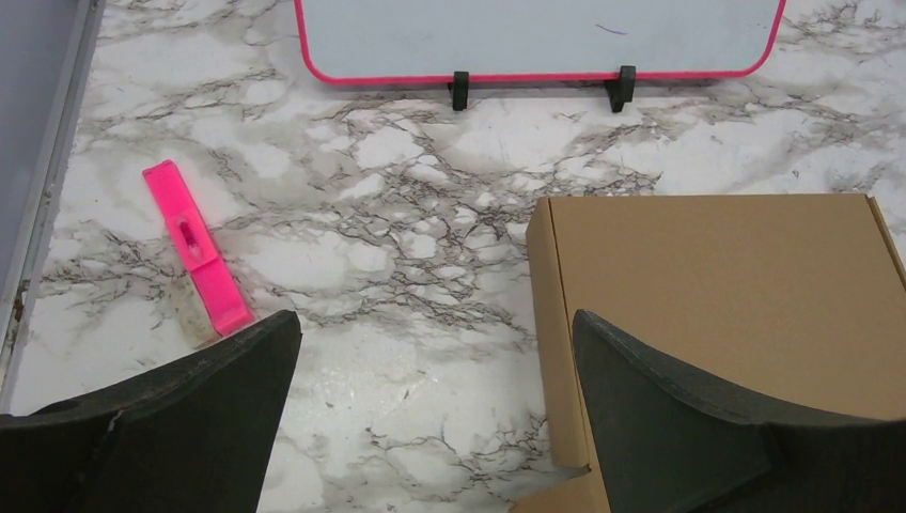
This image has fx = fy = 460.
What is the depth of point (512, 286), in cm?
37.2
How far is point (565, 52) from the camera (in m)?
0.404
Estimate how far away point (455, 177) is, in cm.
40.2
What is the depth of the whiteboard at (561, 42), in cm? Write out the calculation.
True size ≈ 41.7 cm
Opposite edges: (301, 42), (772, 42)
Size in pixels = 772 − 301 = 471 px
Distance from the camera = focal length × true size / size in pixels = 460 × 41.7 / 471 = 40.7 cm
